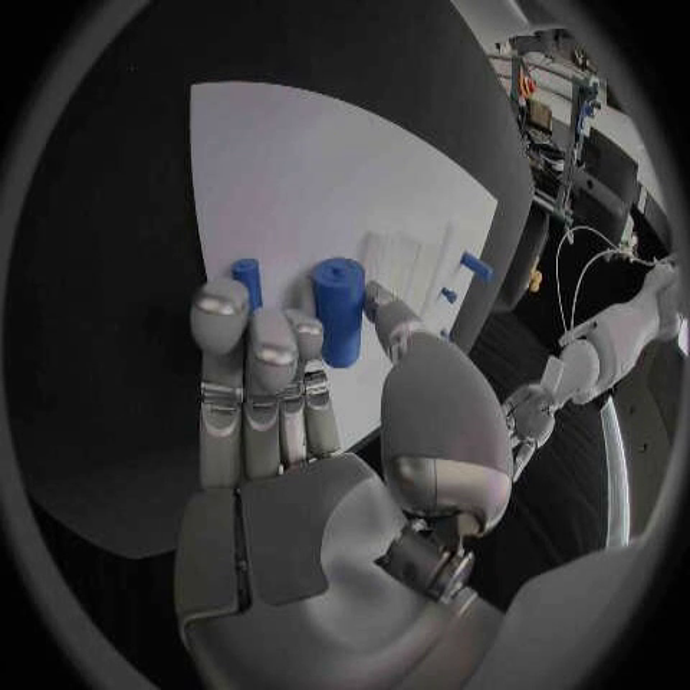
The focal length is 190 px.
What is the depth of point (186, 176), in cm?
6.1
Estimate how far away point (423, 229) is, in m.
0.158
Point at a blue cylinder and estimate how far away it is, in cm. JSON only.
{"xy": [338, 283], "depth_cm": 11.2}
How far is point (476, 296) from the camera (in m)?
0.378
